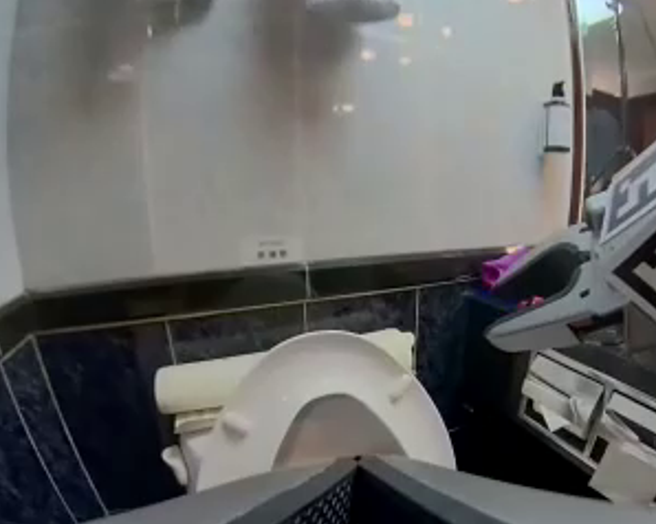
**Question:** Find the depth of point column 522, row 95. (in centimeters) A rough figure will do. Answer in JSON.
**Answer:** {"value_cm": 64}

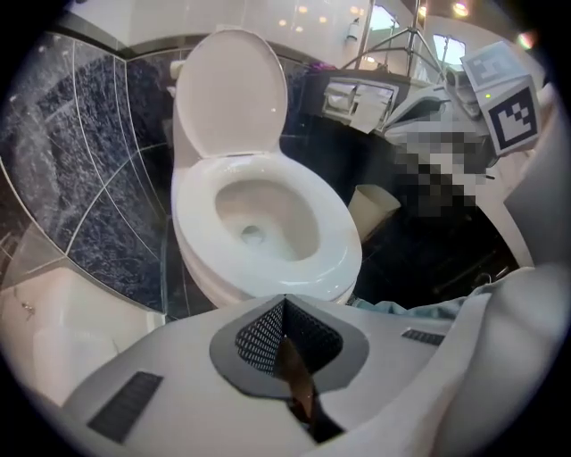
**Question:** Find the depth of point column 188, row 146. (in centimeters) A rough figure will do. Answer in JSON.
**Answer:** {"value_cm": 33}

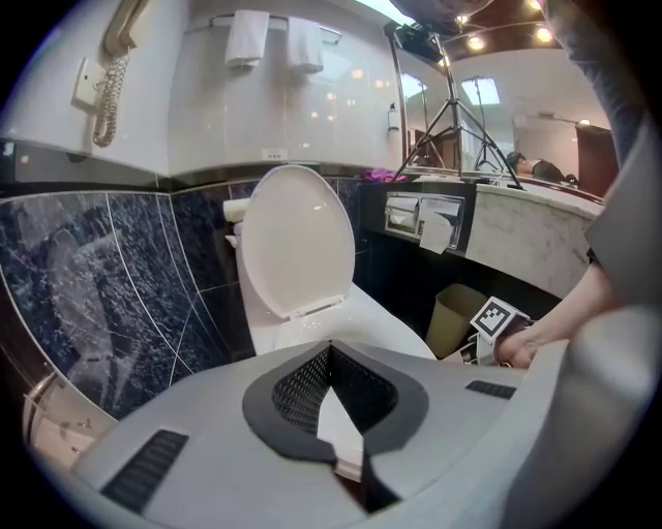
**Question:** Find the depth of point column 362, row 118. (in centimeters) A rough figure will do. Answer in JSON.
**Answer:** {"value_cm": 61}

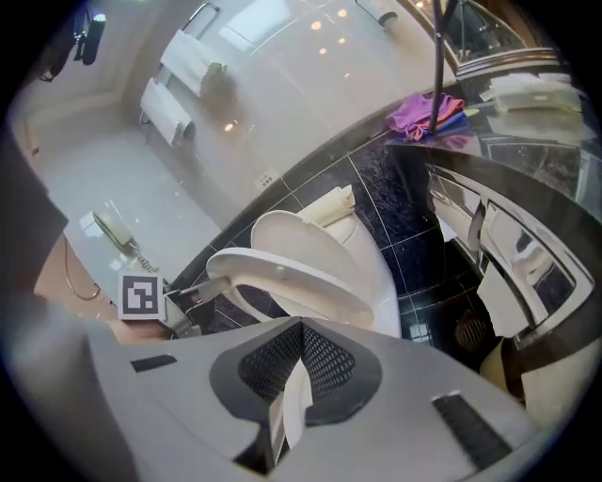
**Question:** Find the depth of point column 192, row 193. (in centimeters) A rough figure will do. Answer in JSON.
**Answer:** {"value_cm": 60}

